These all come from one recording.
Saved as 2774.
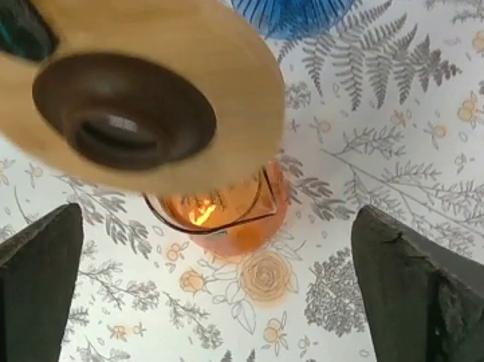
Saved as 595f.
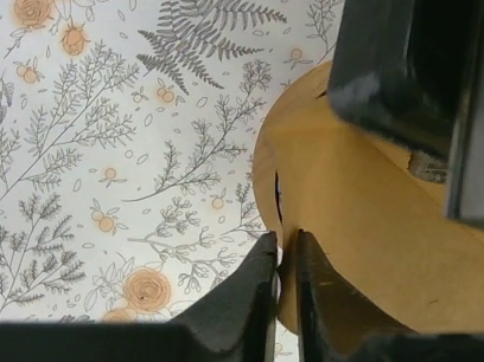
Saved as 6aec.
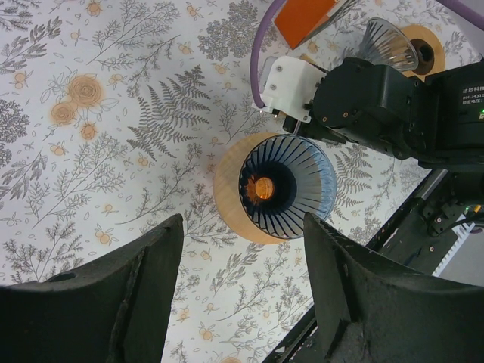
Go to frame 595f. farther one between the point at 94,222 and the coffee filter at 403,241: The point at 94,222
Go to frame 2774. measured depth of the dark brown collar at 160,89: 17.3 cm
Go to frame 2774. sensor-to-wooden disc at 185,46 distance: 16.3 cm
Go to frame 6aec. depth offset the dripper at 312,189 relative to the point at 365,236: -20.9 cm
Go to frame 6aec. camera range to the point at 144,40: 42.6 cm
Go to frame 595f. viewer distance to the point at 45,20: 37.7 cm
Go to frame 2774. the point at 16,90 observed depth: 18.7 cm
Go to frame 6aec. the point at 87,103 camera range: 40.3 cm
